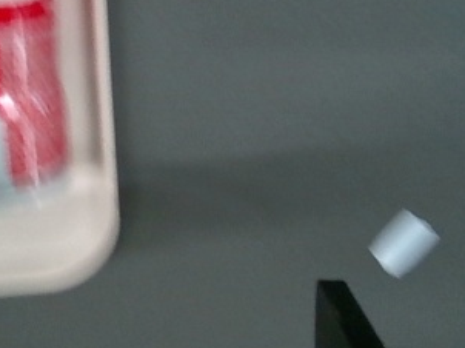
Query: is the small white scrap thinner than 60mm across
Answer yes or no.
Result: Yes
Query: From where this photo was taken, how far away is the small white scrap (mm)?
Result: The depth at the small white scrap is 294mm.
